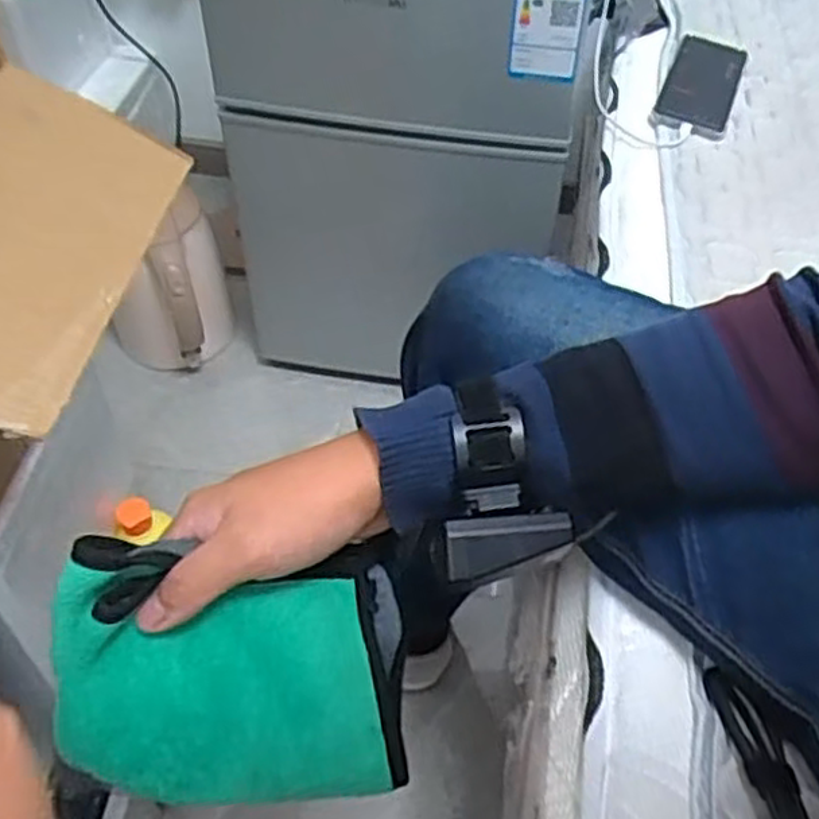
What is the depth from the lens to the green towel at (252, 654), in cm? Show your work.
Edge pixels: (52, 670), (403, 670)
Real span across the view ~ 17.6 cm
Apparent span = 403 - 52 = 351 px
Focal length ~ 870 px
Distance = focal length * real span / apparent span = 870 * 17.6 / 351 = 43.6 cm
